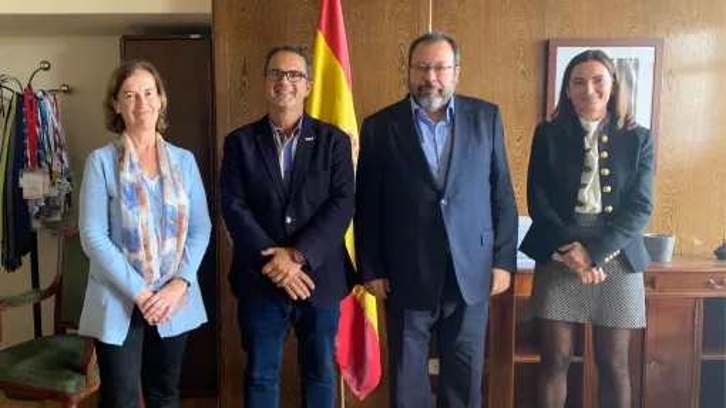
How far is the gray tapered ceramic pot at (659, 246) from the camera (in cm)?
200.8
